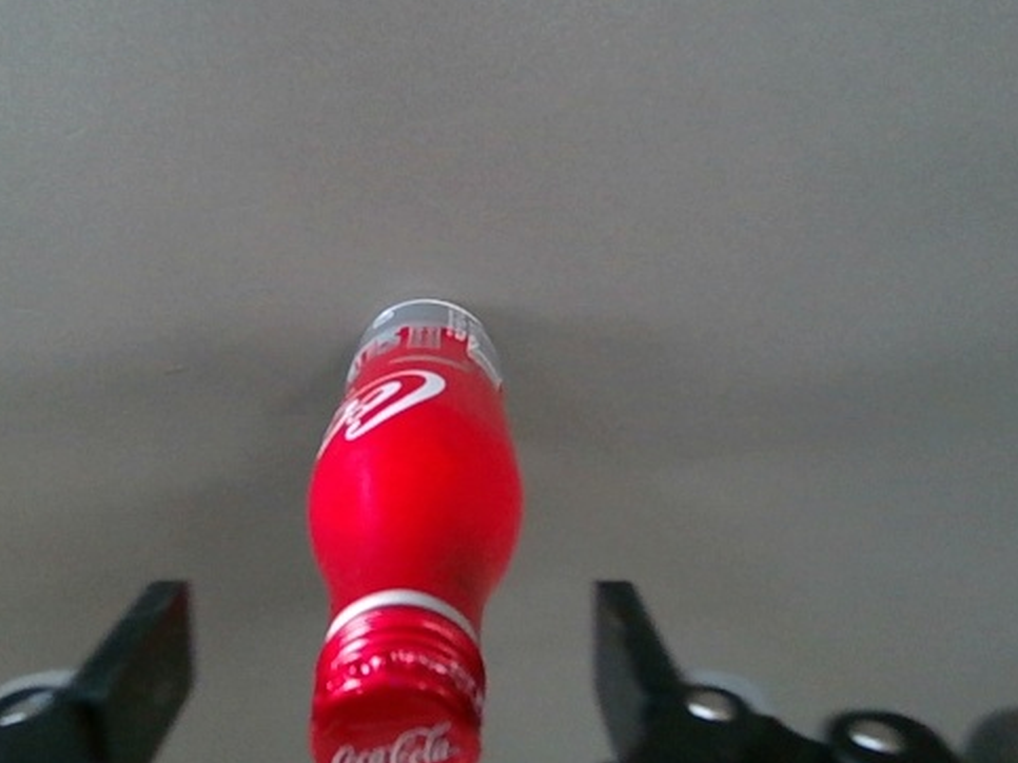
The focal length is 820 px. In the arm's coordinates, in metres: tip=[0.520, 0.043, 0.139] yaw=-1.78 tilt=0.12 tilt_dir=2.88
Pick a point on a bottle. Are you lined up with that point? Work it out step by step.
Bottle: at (414, 494)
Going straight down, the gripper lands at: (382, 606)
Offset right in the picture ~ 0.007 m
Offset up in the picture ~ 0.021 m
Picture right, in the arm's axes = (cos(yaw), sin(yaw)) = (cos(-1.78), sin(-1.78)) = (-0.208, -0.978)
Picture up, in the arm's axes = (-sin(yaw), cos(yaw)) = (0.978, -0.208)
Move = offset right * picture right + offset up * picture up = 0.007 * (-0.208, -0.978) + 0.021 * (0.978, -0.208) = (0.019, -0.011) m
Target = tip + move = (0.520, 0.043) + (0.019, -0.011) = (0.539, 0.032) m
Length of the move = sqrt(0.019**2 + (-0.011)**2) = 0.022 m
Lined up (within 0.02 m)? 0.022 >= 0.02, so no
